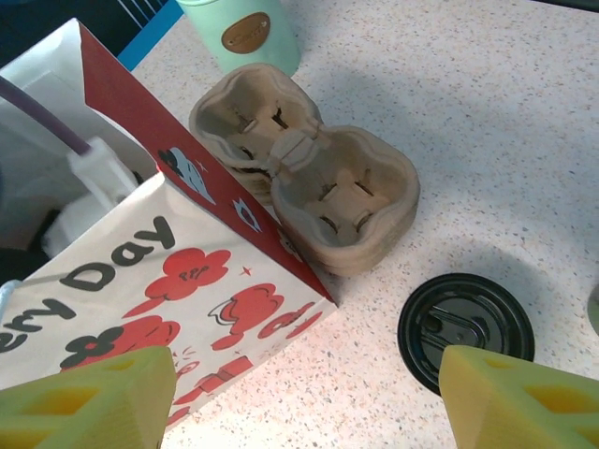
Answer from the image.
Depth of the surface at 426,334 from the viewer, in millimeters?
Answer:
275 mm
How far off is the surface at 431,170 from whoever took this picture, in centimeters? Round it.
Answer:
37 cm
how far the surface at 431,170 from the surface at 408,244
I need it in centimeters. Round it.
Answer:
8 cm
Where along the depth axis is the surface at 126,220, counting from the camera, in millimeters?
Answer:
118 mm
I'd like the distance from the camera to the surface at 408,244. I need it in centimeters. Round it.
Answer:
35 cm
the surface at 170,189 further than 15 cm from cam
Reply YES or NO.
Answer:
NO
